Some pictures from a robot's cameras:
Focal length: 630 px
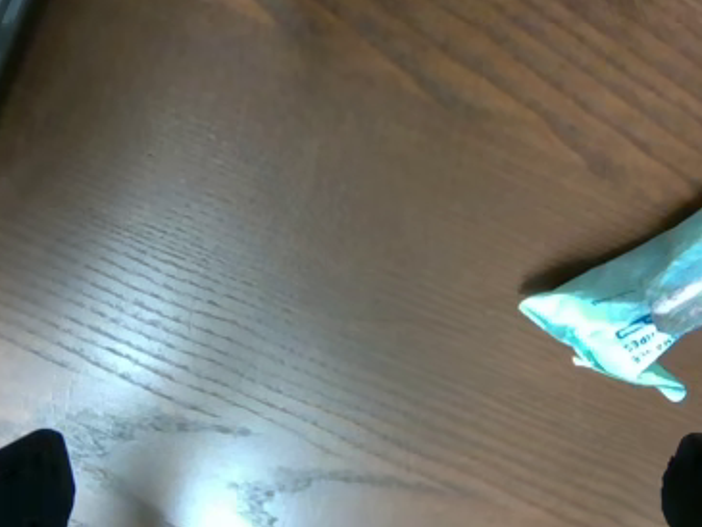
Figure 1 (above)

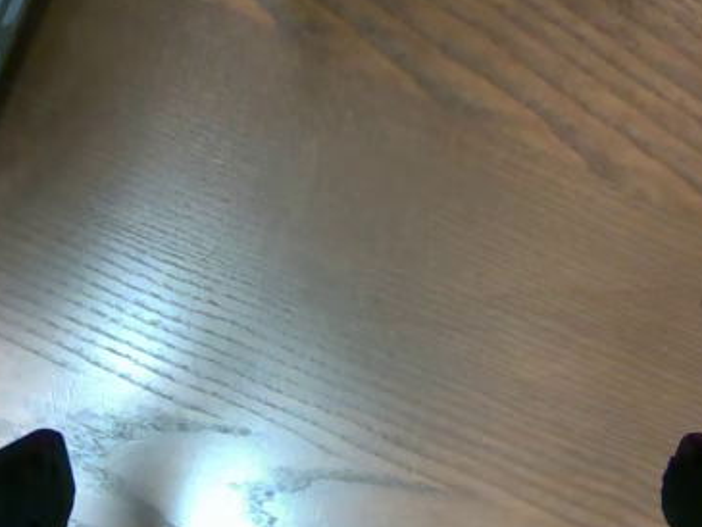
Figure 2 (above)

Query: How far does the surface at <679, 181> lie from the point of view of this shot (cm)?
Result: Looking through the camera, the surface at <679, 181> is about 30.9 cm away.
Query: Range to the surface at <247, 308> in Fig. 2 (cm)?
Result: Measured from the camera, the surface at <247, 308> in Fig. 2 is 30.0 cm away.
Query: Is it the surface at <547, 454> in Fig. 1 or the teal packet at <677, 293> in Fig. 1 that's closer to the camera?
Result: Of the two, the surface at <547, 454> in Fig. 1 and the teal packet at <677, 293> in Fig. 1, the one nearest the camera is the teal packet at <677, 293> in Fig. 1.
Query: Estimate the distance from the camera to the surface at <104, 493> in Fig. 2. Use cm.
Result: The surface at <104, 493> in Fig. 2 sits 31.3 cm from the camera.
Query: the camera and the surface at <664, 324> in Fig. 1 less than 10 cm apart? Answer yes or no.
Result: no
